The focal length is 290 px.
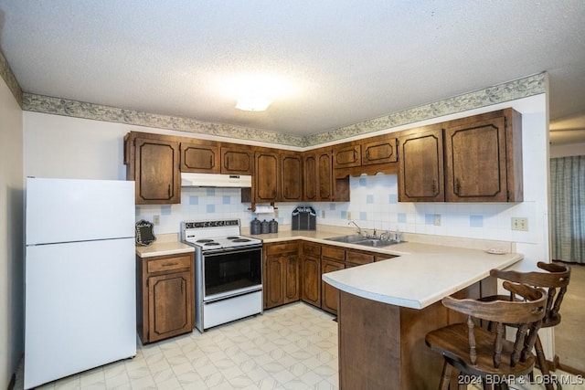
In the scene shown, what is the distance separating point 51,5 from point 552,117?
514 cm

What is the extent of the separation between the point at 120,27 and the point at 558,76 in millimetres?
3307

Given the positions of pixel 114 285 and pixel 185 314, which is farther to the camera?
pixel 185 314

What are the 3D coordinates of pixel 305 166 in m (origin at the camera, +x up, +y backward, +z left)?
(0.42, -4.25, -0.19)

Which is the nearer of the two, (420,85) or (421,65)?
(421,65)

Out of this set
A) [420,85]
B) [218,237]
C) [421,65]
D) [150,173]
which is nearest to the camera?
[421,65]

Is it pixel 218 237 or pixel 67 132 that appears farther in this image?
pixel 218 237

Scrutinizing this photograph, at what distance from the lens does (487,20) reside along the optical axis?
1.64 metres

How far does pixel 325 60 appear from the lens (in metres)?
2.08

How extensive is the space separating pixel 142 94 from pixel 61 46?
2.73 feet

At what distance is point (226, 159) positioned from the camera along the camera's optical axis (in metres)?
3.54

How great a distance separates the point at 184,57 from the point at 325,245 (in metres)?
2.39

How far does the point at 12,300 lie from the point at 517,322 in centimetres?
330

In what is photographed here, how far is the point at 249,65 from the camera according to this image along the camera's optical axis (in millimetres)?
2133

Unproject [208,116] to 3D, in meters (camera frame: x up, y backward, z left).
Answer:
(0.94, -3.46, 1.00)

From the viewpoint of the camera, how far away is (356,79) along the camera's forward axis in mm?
2428

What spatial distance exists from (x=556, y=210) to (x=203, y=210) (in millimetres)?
6728

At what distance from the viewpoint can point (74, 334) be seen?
2.26 m

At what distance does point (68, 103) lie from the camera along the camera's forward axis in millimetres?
2859

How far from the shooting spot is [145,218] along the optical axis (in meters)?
3.24

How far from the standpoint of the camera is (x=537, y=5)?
152 cm

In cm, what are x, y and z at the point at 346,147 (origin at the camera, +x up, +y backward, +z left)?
(59, -362, -68)

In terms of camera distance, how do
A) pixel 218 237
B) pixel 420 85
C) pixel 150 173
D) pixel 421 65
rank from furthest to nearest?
1. pixel 218 237
2. pixel 150 173
3. pixel 420 85
4. pixel 421 65
